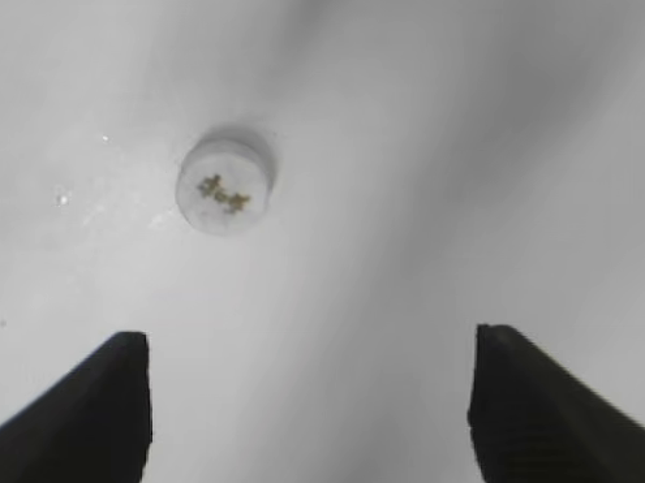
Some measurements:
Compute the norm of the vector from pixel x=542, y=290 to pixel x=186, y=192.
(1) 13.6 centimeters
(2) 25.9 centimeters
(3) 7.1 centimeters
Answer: 1
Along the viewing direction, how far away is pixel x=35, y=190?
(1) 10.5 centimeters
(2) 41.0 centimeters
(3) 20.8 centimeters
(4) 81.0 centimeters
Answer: 3
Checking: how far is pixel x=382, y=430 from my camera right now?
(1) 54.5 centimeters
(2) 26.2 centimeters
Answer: 2
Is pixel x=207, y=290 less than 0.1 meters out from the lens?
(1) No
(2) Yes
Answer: 1
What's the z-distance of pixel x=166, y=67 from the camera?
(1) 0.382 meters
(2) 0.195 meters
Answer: 2
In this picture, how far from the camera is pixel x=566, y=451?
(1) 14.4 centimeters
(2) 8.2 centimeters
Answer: 2
